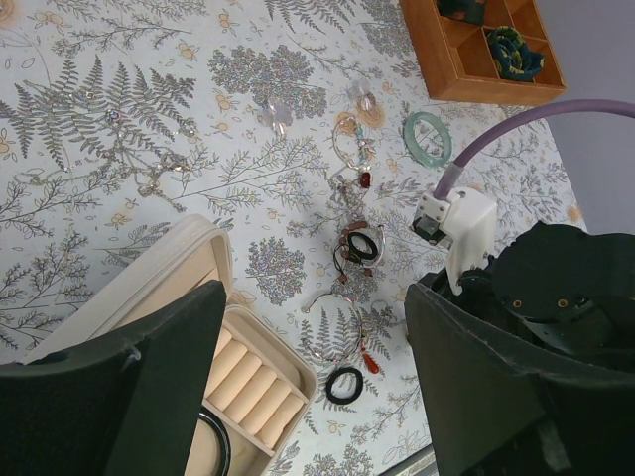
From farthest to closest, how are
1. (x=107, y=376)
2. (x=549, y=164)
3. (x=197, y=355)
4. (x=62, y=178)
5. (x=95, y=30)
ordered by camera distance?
(x=549, y=164)
(x=95, y=30)
(x=62, y=178)
(x=197, y=355)
(x=107, y=376)

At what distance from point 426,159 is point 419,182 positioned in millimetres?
35

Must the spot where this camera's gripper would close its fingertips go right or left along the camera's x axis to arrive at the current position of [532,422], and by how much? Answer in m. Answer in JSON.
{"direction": "right", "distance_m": 0.039}

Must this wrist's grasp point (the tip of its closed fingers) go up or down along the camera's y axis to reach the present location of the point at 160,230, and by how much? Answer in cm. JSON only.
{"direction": "up", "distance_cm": 2.9}

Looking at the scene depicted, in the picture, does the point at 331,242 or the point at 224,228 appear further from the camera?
the point at 331,242

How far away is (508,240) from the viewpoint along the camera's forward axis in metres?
0.53

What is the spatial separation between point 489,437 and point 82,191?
1.057ft

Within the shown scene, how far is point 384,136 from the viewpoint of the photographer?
1.518ft

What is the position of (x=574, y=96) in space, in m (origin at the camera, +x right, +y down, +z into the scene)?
(0.442, -0.254, 0.660)

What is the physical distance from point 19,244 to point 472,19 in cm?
56.1

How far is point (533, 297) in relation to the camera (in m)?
0.20

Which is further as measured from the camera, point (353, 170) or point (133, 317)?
point (353, 170)

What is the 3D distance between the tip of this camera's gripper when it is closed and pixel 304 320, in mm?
217

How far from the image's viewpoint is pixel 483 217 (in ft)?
0.90

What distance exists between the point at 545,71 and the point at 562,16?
129 millimetres

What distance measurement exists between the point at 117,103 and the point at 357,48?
0.29m

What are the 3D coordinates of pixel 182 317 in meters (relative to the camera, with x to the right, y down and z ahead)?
(-0.039, 0.021, 0.108)

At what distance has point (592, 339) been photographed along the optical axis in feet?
0.67

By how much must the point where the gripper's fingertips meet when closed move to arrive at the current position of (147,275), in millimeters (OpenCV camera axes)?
(-84, -2, 47)

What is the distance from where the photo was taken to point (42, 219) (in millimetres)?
282

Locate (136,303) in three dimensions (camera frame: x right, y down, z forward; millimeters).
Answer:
(-90, 30, 189)

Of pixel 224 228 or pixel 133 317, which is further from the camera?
pixel 224 228

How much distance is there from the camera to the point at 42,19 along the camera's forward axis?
1.036 feet

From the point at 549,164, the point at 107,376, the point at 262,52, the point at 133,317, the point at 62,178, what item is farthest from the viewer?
the point at 549,164

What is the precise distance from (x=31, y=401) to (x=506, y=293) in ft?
0.70

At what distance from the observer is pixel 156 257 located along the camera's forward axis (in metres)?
0.20

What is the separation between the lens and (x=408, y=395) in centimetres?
39.2
